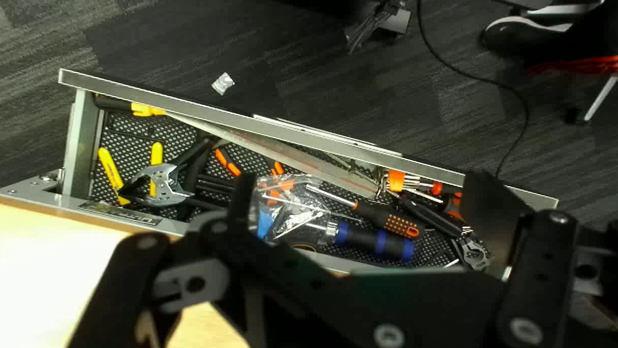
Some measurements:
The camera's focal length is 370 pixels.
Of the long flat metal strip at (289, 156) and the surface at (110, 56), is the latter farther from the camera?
Yes.
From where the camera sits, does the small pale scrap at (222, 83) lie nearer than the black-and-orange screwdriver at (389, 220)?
No.
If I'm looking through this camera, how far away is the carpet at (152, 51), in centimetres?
Roughly 128.1 centimetres from the viewpoint.
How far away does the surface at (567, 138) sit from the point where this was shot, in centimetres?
Around 136.5 centimetres.
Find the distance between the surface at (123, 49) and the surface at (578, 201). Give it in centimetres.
Approximately 173.8 centimetres.
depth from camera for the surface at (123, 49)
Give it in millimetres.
The depth is 1275 millimetres.
